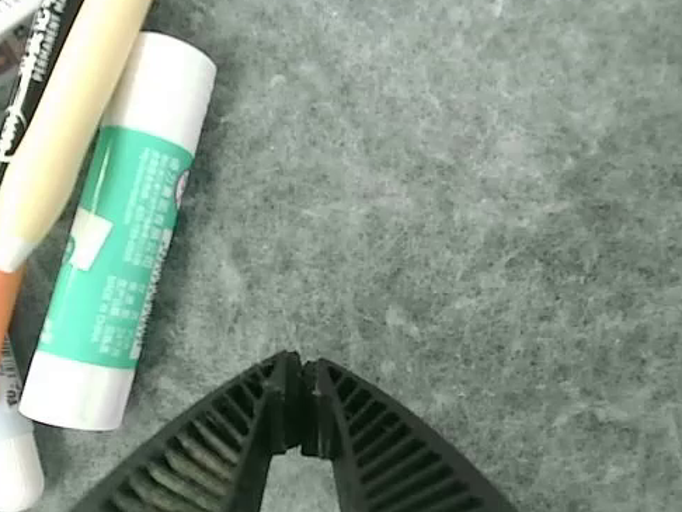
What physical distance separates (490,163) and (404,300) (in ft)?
0.12

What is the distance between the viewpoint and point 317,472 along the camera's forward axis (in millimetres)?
135

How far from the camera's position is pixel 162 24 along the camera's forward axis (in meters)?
0.15

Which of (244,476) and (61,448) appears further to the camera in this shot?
(61,448)

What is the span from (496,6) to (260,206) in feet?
0.23

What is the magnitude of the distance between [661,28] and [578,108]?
2.7 cm

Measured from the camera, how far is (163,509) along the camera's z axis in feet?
0.28

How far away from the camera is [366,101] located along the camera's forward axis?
0.15m

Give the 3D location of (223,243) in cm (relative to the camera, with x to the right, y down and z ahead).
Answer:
(-2.6, -0.3, 14.4)

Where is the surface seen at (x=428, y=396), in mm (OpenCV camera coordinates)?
(19, 30, 135)

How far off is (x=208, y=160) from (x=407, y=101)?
4.8 centimetres

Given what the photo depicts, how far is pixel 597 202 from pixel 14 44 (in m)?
0.13

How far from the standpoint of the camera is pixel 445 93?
0.14m

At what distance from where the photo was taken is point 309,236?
0.14m

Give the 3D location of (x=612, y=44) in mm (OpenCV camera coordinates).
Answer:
(62, -48, 144)

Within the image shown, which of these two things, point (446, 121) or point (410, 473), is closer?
point (410, 473)

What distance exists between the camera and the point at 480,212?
0.14 m

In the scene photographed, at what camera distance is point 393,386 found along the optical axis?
13.6 centimetres

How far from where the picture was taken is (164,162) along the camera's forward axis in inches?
5.16

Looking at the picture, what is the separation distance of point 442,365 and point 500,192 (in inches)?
1.59
